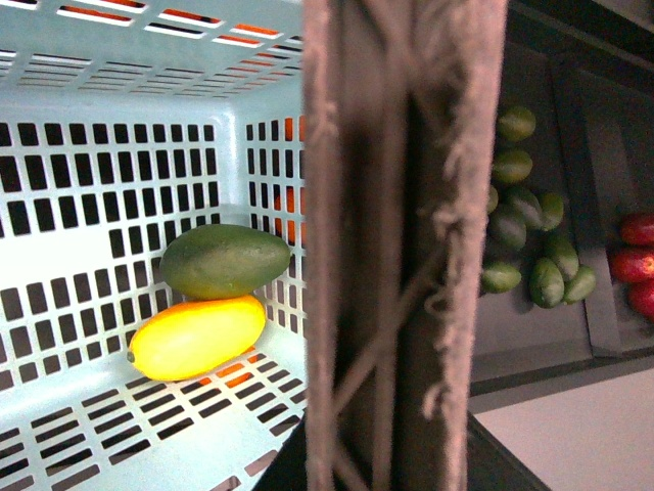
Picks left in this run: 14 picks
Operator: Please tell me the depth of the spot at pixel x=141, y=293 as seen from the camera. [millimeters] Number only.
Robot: 302
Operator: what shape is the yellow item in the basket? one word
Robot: Oval
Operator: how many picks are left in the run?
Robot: 14 picks left
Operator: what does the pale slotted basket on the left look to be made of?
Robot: It looks like it's made of plastic.
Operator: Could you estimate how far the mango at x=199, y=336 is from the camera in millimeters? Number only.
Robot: 286
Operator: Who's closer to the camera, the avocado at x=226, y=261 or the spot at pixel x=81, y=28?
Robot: spot at pixel x=81, y=28
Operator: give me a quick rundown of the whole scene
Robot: A pale slotted basket on the left holds a green fruit and a yellow one. On the right, a dark divided container has a group of small green fruits and some red ones. A blurry brownish part close to the camera blocks the middle of the view.
